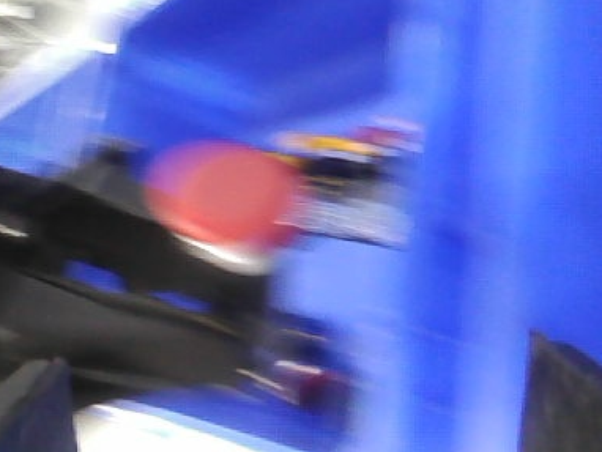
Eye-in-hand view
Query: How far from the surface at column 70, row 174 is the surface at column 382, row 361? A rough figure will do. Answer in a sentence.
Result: The Euclidean distance from the surface at column 382, row 361 to the surface at column 70, row 174 measures 13 centimetres.
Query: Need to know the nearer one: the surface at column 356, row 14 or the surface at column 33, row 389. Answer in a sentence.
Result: Of the surface at column 356, row 14 and the surface at column 33, row 389, the shallower in depth is the surface at column 33, row 389.
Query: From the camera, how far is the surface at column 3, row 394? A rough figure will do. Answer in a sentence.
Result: The photo places the surface at column 3, row 394 at a depth of 10 centimetres.
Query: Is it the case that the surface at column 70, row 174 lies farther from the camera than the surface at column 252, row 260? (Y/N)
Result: Y
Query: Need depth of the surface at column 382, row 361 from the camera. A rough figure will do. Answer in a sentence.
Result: The photo places the surface at column 382, row 361 at a depth of 29 centimetres.
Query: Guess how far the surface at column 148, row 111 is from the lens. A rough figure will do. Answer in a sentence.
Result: The surface at column 148, row 111 is at a depth of 69 centimetres.
